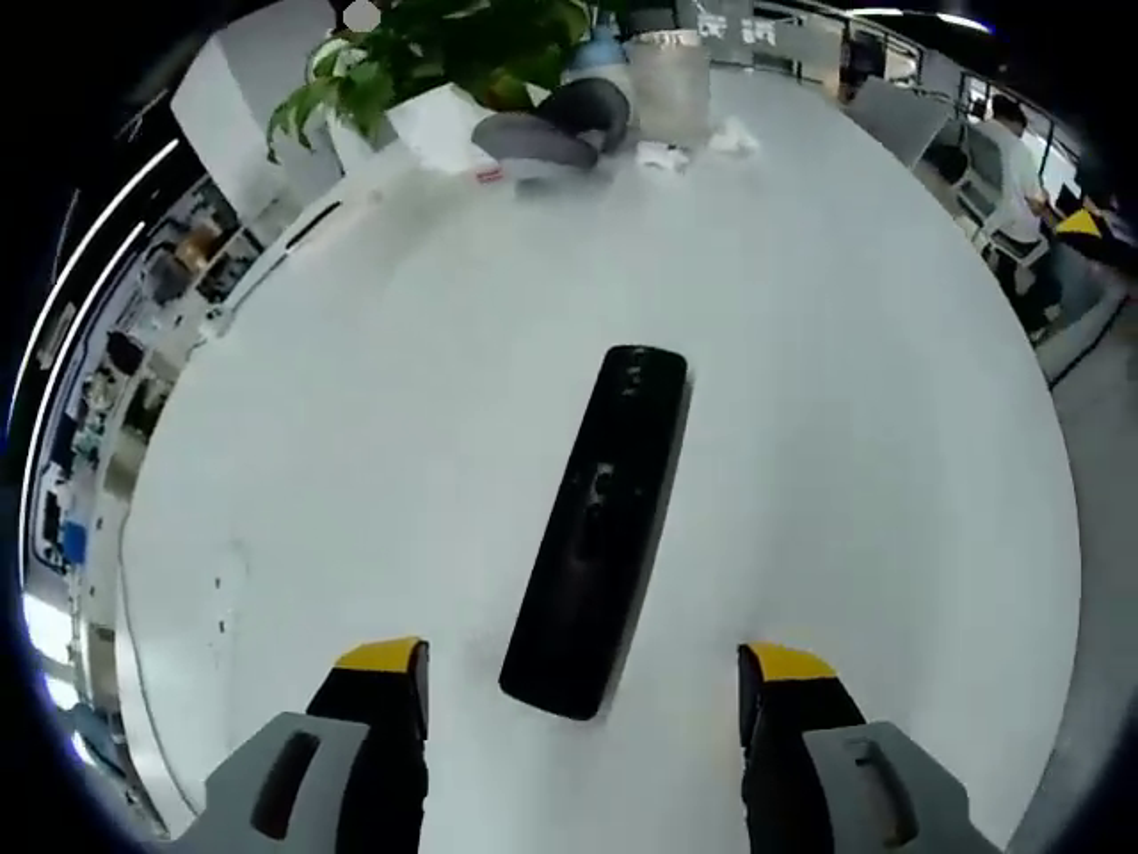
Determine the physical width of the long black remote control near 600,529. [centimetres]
approx. 4.1 cm
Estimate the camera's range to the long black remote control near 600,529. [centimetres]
approx. 13.3 cm
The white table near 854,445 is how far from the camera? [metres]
approx. 0.139 m
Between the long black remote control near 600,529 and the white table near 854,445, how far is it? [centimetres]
approx. 12.0 cm
